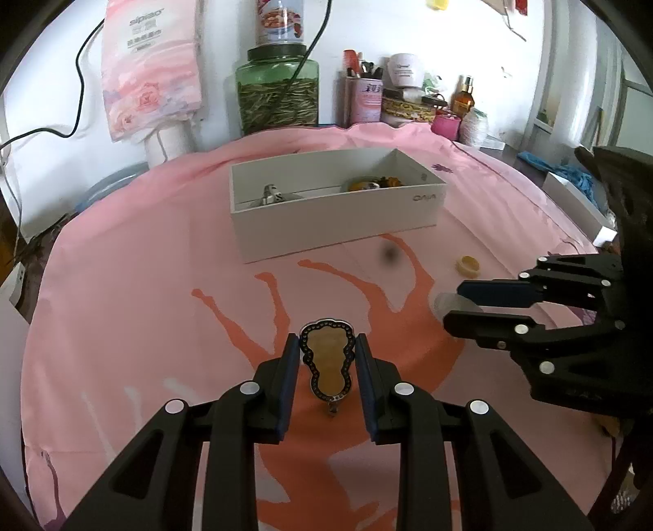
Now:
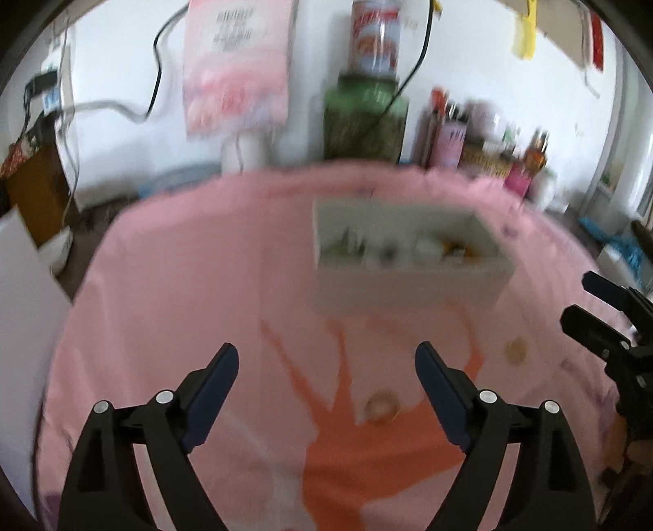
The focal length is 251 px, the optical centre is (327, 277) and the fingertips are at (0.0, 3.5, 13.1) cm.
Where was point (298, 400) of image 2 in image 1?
[239, 352]
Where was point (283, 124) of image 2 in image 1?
[198, 109]
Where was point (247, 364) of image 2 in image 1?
[184, 330]
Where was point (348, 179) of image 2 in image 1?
[266, 143]
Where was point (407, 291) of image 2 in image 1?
[331, 224]
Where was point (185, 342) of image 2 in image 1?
[129, 327]
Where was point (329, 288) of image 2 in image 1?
[249, 236]
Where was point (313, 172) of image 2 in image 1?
[231, 145]
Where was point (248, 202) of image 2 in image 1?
[174, 186]
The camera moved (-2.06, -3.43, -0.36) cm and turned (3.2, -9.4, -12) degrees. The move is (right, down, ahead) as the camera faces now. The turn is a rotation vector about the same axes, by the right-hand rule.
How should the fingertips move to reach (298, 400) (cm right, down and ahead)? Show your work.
Same point in image 1: (239, 352)
Lens distortion: too large to triangulate
Depth by eye ~ 14.4 cm
Right of the camera ~ -1.8 cm
Down from the camera ~ 7.8 cm
Offset = (right, down, depth) - fingertips = (-1.8, 7.8, 14.4) - (0.0, 3.5, 13.1) = (-1.8, 4.3, 1.3) cm
Between the fingers? no
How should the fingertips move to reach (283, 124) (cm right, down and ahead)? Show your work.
Same point in image 1: (198, 109)
Lens distortion: too large to triangulate
Depth by eye ~ 25.3 cm
Right of the camera ~ -5.3 cm
Down from the camera ~ -18.0 cm
Offset = (right, down, depth) - fingertips = (-5.3, -18.0, 25.3) - (0.0, 3.5, 13.1) = (-5.3, -21.5, 12.2) cm
Between the fingers? no
